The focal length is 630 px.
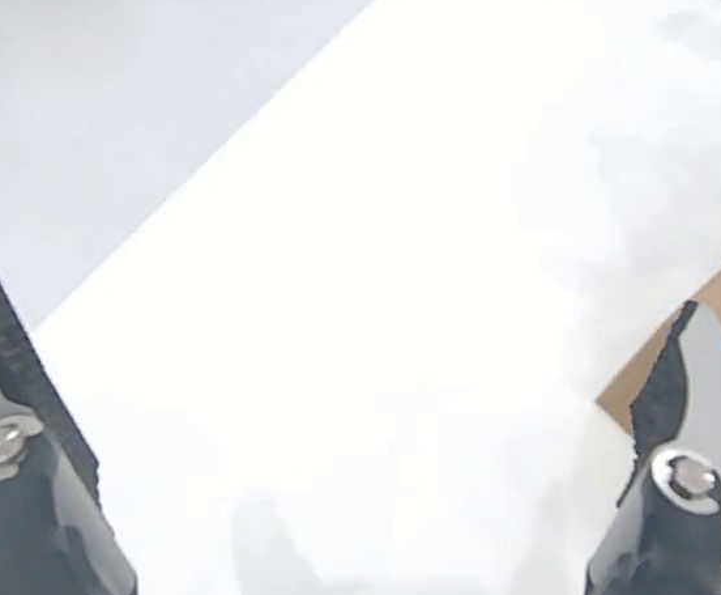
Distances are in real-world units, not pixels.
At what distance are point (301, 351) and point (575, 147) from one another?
0.193 metres

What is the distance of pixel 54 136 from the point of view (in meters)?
1.209

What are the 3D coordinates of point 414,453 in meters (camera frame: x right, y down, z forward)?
(0.023, 0.065, 0.264)

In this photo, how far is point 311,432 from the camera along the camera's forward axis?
268 millimetres

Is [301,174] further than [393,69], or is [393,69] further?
[393,69]

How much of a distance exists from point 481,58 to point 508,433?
0.236 m

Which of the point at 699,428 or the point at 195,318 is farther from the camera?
the point at 195,318

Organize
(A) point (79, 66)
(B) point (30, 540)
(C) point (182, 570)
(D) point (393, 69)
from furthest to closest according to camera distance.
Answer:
1. (A) point (79, 66)
2. (D) point (393, 69)
3. (C) point (182, 570)
4. (B) point (30, 540)

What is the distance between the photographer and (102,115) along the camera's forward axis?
123.3 cm

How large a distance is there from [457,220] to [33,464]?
0.266 meters

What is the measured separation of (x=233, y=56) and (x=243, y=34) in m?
0.071

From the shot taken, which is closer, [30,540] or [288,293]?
[30,540]

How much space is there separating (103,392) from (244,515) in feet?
0.279

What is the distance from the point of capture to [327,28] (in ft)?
4.378

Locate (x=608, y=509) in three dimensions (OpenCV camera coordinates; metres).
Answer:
(0.100, 0.085, 0.253)

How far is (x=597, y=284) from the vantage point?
0.305 metres

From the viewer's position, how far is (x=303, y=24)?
1.341 metres

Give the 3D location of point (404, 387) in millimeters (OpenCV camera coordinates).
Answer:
(19, 40, 278)

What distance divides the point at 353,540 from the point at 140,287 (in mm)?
156

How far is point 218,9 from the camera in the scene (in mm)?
1381

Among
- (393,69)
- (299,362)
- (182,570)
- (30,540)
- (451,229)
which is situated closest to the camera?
(30,540)

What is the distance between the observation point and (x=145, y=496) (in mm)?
252

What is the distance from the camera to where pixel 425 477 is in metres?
0.258
